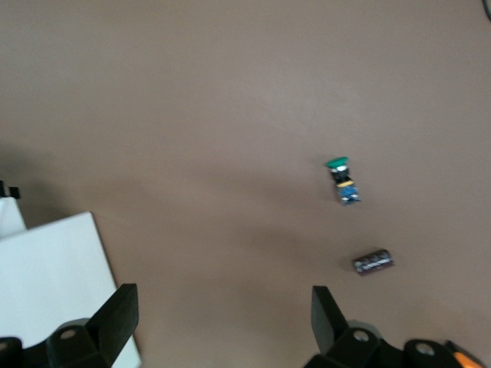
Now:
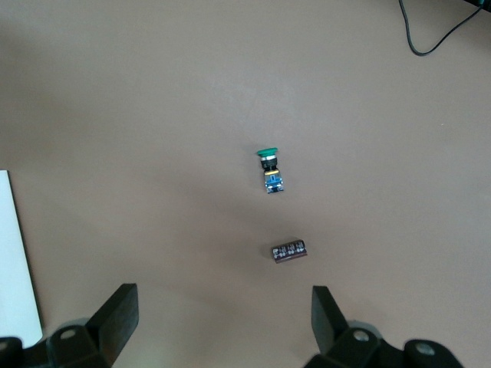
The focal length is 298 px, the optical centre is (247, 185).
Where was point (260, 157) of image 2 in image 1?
[330, 168]
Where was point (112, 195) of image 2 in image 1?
[185, 223]
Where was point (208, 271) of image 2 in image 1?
[288, 289]
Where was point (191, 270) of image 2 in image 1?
[271, 290]
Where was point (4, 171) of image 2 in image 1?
[88, 212]
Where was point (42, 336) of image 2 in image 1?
[139, 361]
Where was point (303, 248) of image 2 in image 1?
[388, 259]
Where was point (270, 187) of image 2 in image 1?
[345, 199]
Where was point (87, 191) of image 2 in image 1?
[162, 222]
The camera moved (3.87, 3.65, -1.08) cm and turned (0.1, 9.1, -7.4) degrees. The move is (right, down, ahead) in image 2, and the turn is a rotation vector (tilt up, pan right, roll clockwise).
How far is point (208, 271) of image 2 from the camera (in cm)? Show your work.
In image 1: (288, 289)
Lens distortion: small
Without the rotation = (288, 289) rotated by (-0.1, -9.1, 7.4) degrees = (227, 290)
Parallax in x = 227 − 208 = 19 px
Pixels from centre = 227 − 247 = -20 px
Depth = (focal length × move right − pixels from centre × move ahead) ÷ parallax = (298 × 3.87 − (-20) × (-1.08)) ÷ 19 = (1153.26 − 21.6) ÷ 19 = 1131.66 ÷ 19 = 59.6 cm
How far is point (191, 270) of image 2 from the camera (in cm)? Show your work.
In image 1: (271, 290)
Lens distortion: small
Without the rotation = (271, 290) rotated by (-0.1, -9.1, 7.4) degrees = (210, 290)
Parallax in y = 290 − 270 = 20 px
Pixels from centre = 290 − 185 = 105 px
Depth = (focal length × move down − pixels from centre × move ahead) ÷ parallax = (298 × 3.65 − 105 × (-1.08)) ÷ 20 = (1087.7 − (-113.4)) ÷ 20 = 1201.1 ÷ 20 = 60.1 cm
